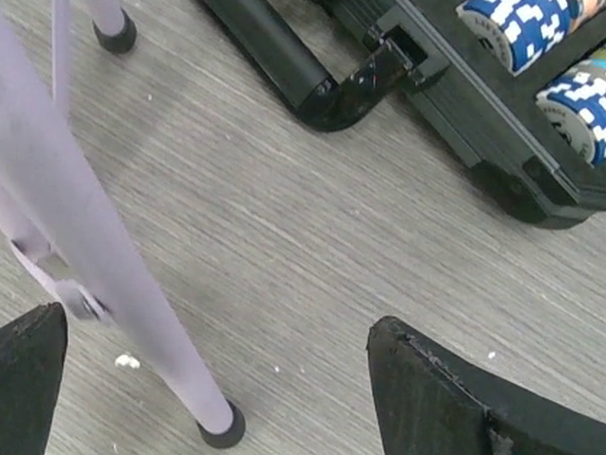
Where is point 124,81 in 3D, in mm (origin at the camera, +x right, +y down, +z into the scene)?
(-91, -74, 311)

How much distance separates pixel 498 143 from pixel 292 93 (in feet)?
0.320

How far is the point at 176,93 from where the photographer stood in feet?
1.031

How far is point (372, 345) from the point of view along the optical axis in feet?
0.492

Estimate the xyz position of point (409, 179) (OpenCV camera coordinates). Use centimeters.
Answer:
(5.2, -2.4, 32.5)

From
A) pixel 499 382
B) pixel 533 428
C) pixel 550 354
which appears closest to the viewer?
pixel 533 428

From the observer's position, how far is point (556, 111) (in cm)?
27.9

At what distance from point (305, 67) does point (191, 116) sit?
6.1 cm

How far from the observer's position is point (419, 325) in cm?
30.3

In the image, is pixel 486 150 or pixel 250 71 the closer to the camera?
pixel 486 150

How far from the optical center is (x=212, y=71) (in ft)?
1.055

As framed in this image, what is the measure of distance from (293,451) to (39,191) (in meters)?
0.213

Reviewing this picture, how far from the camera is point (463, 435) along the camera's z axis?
94 millimetres

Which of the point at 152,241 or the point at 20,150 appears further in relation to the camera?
the point at 152,241

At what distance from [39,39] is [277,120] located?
128 millimetres

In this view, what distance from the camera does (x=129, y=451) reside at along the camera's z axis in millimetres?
259

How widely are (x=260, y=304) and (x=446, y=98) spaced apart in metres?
0.126

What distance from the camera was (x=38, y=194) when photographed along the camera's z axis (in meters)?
0.092

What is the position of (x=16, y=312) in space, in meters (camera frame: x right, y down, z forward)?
(-0.129, 0.038, 0.266)

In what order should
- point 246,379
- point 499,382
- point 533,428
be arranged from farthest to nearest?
point 246,379 → point 499,382 → point 533,428

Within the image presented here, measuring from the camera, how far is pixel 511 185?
298 millimetres

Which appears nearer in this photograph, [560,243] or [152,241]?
[152,241]

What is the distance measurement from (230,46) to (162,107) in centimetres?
5.0
